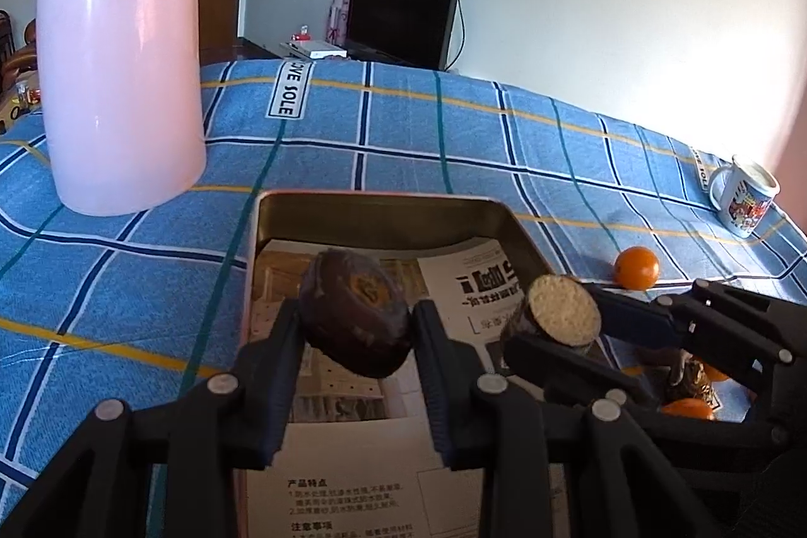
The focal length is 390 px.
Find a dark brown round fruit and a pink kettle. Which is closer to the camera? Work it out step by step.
Dark brown round fruit: at (353, 312), depth ≈ 10.1 cm
Pink kettle: at (117, 42), depth ≈ 18.7 cm
Comparison: 10.1 < 18.7
Answer: dark brown round fruit
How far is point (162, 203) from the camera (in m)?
0.26
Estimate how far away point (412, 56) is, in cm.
167.2
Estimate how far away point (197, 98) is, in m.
0.28
